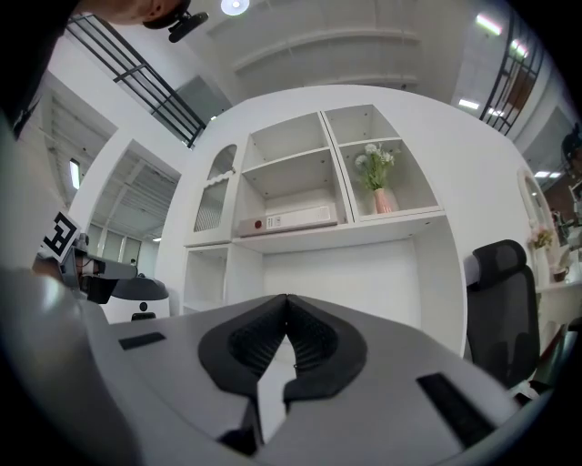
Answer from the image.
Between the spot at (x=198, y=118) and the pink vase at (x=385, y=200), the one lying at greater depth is the spot at (x=198, y=118).
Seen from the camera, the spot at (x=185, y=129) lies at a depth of 1708 mm.
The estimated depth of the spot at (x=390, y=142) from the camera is 400 mm.
